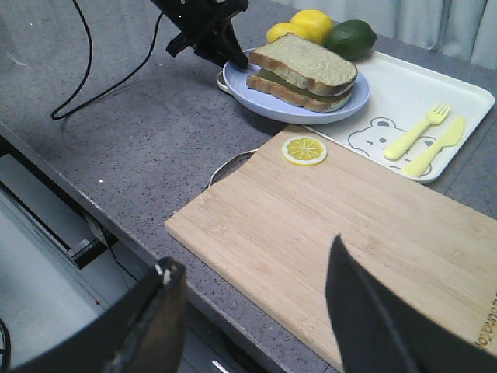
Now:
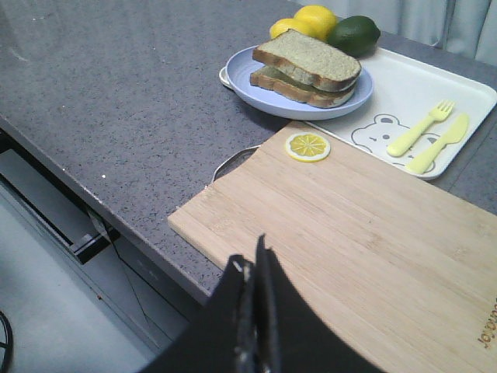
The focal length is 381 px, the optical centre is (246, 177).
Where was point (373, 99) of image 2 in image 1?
[370, 103]
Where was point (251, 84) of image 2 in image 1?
[249, 87]
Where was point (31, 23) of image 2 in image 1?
[28, 28]
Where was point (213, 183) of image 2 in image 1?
[210, 187]
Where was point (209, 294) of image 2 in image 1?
[206, 298]
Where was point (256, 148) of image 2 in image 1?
[253, 152]
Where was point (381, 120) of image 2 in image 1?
[378, 124]
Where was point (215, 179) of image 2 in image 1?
[212, 183]
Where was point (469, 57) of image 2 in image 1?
[465, 60]
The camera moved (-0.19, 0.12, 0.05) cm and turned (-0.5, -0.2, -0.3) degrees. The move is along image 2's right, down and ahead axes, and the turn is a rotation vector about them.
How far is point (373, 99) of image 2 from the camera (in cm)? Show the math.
Same point in image 1: (370, 103)
Lens distortion: small
Without the rotation = (370, 103) rotated by (0.5, 0.2, 0.3) degrees = (372, 100)
Shift in x = 372 - 373 = -1 px, too small to triangulate
Estimated depth ≈ 59.8 cm
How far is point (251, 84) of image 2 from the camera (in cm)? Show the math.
Same point in image 1: (249, 87)
Lens distortion: small
Without the rotation = (249, 87) rotated by (0.5, 0.2, 0.3) degrees = (251, 83)
Shift in y = 83 - 84 = -1 px, too small to triangulate
Estimated depth ≈ 59.3 cm
